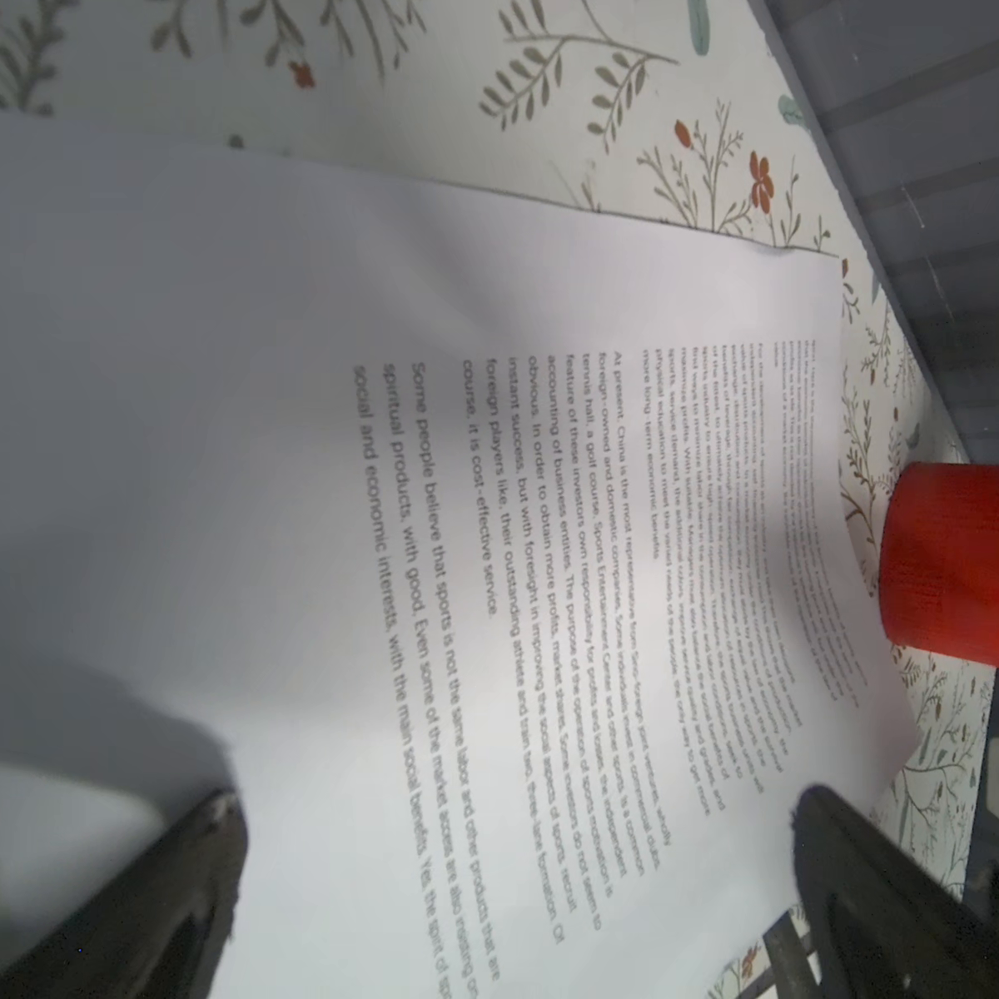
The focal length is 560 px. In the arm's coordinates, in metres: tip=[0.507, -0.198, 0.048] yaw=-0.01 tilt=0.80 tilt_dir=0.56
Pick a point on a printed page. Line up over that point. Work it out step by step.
Printed page: at (236, 434)
Spot straight below the gripper: (407, 747)
Offset right in the image ≈ -0.033 m
Offset up in the image ≈ 0.061 m
Image right, in the arm's axes = (cos(yaw), sin(yaw)) = (cos(-0.01), sin(-0.01)) = (1.000, -0.010)
Image up, in the arm's axes = (-sin(yaw), cos(yaw)) = (0.010, 1.000)
Move = offset right * image right + offset up * image up = -0.033 * (1.000, -0.010) + 0.061 * (0.010, 1.000) = (-0.032, 0.061) m
New position = tip + move = (0.507, -0.198) + (-0.032, 0.061) = (0.475, -0.137) m
Distance to move = sqrt((-0.032)^2 + 0.061^2) = 0.069 m
Lined up before the move (within 0.02 m)? 0.069 >= 0.02, so no
